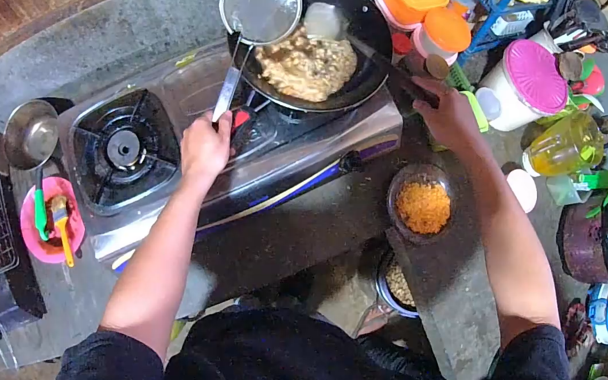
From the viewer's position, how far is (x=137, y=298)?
33.0 centimetres

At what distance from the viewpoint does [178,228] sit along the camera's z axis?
403mm

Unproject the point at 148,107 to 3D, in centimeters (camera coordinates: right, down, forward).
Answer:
(-32.3, -17.0, 67.1)

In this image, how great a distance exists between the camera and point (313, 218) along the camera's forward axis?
0.81 meters

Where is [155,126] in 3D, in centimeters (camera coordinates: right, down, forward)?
(-30.2, -12.8, 66.7)

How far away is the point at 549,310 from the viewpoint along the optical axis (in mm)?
318

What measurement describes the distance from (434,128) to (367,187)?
389mm

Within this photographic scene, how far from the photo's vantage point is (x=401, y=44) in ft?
2.63

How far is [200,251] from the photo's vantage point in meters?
0.71

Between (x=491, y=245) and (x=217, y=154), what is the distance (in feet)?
1.26

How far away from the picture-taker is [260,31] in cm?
58.7

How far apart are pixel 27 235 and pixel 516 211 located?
0.98 m

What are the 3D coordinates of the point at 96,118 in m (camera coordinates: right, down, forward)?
(-0.452, -0.152, 0.663)

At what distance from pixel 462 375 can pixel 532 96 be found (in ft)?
2.39

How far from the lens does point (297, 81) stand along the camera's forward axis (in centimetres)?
66.9

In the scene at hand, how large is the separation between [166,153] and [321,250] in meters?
0.43

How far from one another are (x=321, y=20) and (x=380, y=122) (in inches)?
9.86

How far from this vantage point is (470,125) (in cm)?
43.3
